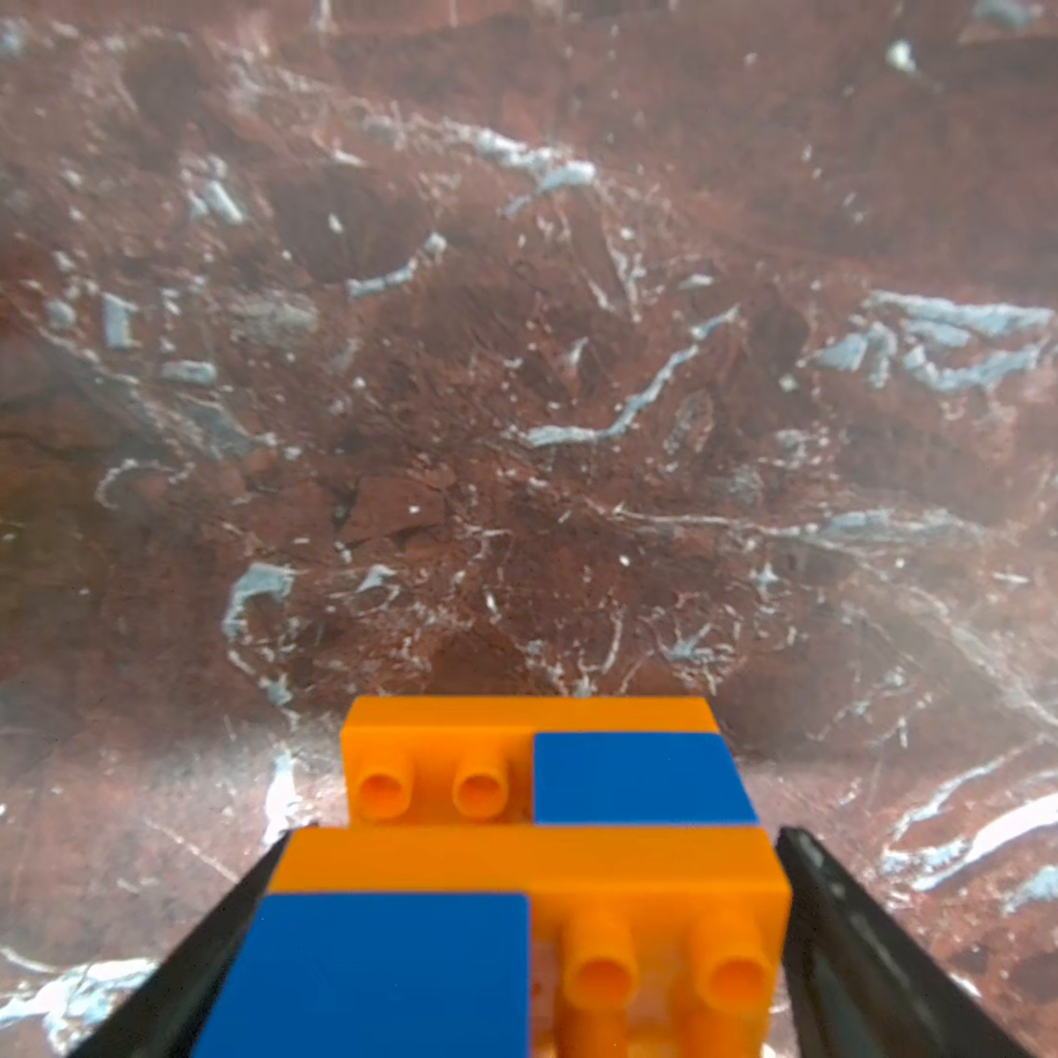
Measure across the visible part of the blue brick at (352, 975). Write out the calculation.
Physical size ≈ 3.2 cm
Edge pixels: (227, 975), (529, 975)
Apparent size = 529 - 227 = 302 px
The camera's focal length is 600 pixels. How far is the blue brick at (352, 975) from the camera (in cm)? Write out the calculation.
Distance = focal length * physical size / apparent size = 600 * 3.2 / 302 = 6.4 cm
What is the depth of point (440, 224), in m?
0.087
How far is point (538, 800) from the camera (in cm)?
8.7
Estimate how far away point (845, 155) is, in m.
0.085
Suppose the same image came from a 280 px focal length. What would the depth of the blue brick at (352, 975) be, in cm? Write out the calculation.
Distance = focal length * physical size / apparent size = 280 * 3.2 / 302 = 3.0 cm
